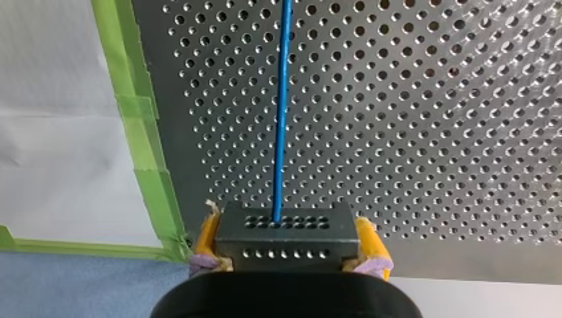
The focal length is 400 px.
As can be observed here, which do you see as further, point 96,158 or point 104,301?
point 104,301

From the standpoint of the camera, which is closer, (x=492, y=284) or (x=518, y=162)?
(x=518, y=162)

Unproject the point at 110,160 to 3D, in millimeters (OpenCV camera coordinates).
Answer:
(-203, -11, 472)

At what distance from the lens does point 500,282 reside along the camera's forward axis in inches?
18.59

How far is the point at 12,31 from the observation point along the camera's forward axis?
410mm

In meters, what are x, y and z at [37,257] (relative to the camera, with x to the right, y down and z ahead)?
(-0.379, 0.135, 0.619)

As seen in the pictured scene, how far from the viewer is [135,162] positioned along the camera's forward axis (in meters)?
0.47

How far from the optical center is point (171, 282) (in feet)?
2.05

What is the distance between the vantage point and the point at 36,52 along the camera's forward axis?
41.8cm

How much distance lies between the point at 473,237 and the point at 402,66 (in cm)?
21.5

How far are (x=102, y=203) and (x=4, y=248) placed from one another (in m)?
0.23

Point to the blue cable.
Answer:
(281, 105)

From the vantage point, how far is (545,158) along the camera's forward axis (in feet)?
1.25

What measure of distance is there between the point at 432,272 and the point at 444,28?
286 mm

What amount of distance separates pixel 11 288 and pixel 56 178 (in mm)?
274

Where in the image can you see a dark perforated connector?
(285,233)

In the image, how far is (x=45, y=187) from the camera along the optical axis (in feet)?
1.72

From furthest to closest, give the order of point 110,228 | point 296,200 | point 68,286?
point 68,286 > point 110,228 > point 296,200

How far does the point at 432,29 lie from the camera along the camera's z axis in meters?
0.34
